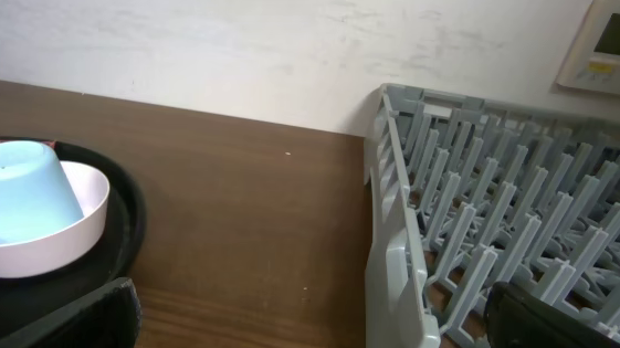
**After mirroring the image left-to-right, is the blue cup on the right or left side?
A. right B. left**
A. right

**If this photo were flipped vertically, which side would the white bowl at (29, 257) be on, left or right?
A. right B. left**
B. left

